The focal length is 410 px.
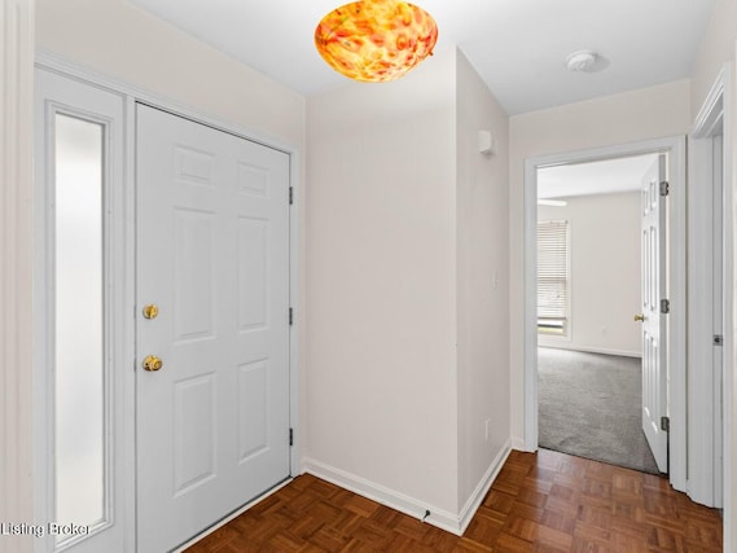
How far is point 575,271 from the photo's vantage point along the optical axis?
20.5 feet

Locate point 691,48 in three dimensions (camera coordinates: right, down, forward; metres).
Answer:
(1.59, -1.13, 2.02)

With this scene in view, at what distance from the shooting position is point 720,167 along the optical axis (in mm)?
2173

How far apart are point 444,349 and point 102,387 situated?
1.51 meters

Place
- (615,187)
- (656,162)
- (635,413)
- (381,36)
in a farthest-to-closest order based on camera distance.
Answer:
(615,187) > (635,413) > (656,162) > (381,36)

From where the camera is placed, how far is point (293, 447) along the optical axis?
2.48m

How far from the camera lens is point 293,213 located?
246 cm

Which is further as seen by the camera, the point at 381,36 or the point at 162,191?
the point at 162,191

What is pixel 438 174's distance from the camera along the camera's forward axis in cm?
202

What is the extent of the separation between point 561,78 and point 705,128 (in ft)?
2.49

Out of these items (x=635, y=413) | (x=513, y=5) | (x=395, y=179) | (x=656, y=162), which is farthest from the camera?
(x=635, y=413)

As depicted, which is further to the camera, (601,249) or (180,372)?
(601,249)

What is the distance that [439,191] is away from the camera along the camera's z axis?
2.02 meters

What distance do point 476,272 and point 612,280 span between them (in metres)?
4.76

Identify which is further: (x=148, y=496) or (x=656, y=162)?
(x=656, y=162)

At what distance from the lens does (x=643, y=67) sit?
7.23 ft

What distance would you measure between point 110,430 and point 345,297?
1281 mm

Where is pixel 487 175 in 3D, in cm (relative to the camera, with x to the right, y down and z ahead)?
(70, -60, 241)

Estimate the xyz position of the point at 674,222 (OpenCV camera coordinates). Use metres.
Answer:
(1.76, -0.31, 2.35)

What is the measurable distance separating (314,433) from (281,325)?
0.72 meters

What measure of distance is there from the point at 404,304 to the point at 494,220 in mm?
856

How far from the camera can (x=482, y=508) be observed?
7.13 ft

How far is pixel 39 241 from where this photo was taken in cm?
141
